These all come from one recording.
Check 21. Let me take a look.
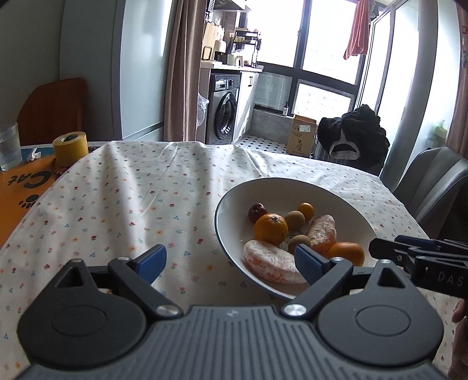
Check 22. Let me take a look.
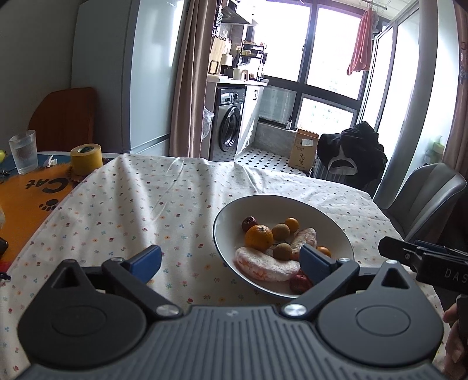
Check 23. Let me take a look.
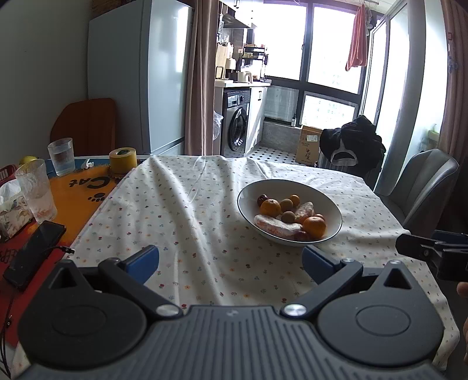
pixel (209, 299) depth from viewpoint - 26 cm
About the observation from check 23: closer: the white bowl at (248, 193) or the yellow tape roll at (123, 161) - the white bowl
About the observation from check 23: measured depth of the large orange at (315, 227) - 35 cm
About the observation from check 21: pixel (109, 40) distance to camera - 61 cm
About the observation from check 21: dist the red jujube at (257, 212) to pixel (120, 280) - 21 cm
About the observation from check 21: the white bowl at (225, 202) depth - 26 cm
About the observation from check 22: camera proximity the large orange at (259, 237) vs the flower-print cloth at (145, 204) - the large orange
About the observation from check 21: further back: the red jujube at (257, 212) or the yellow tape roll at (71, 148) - the yellow tape roll
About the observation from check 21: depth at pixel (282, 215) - 29 cm
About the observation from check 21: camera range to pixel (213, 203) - 30 cm
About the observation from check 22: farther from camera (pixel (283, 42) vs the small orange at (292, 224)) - pixel (283, 42)
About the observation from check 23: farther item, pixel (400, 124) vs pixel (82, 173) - pixel (400, 124)
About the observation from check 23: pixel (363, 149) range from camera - 113 cm
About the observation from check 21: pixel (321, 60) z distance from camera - 210 cm
